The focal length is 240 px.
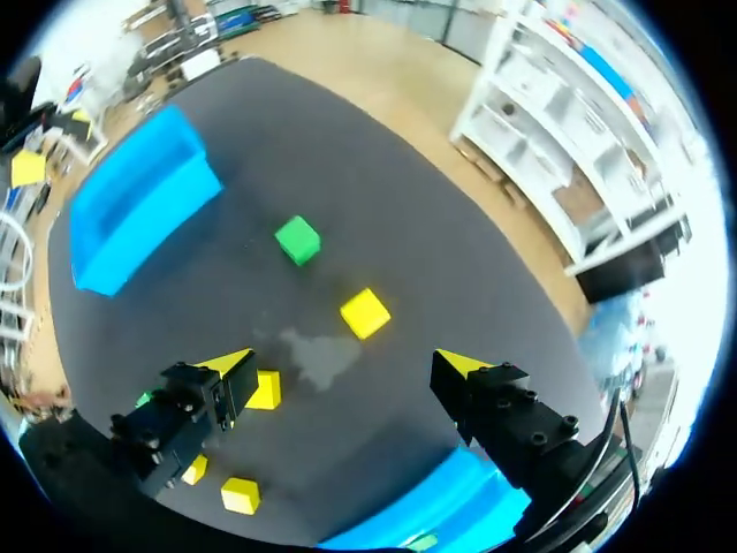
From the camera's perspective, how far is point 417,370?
0.209 meters

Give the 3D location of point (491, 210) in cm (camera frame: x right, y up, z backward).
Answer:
(74.5, 32.1, -114.9)

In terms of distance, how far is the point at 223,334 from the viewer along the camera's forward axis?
20.9 centimetres

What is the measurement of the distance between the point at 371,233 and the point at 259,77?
400 mm

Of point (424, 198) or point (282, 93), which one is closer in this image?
point (424, 198)

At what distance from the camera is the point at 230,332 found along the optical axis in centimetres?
21.0

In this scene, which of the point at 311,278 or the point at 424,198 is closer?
the point at 311,278

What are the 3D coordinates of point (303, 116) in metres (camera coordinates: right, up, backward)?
(-0.073, 0.220, -0.298)

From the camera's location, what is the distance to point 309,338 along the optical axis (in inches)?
8.41

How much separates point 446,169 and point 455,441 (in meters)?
1.316

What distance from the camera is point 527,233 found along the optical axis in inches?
44.22

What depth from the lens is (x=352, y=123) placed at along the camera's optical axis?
296 millimetres

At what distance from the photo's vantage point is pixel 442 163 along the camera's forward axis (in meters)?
1.218

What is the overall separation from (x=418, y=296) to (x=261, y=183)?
21.5cm

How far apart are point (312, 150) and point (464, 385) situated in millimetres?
294

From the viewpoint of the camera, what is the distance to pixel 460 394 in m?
0.075

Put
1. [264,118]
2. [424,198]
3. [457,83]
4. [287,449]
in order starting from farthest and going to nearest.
[457,83] → [264,118] → [424,198] → [287,449]

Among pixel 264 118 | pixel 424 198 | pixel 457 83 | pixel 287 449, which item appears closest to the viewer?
pixel 287 449

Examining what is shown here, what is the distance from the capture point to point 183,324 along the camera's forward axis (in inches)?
8.18

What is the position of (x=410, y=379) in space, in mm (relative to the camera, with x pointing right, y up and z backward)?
(52, -103, -206)

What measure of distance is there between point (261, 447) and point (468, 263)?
286 millimetres

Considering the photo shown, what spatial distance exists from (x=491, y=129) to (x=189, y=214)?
1.415 meters

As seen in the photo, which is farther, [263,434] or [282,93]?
[282,93]
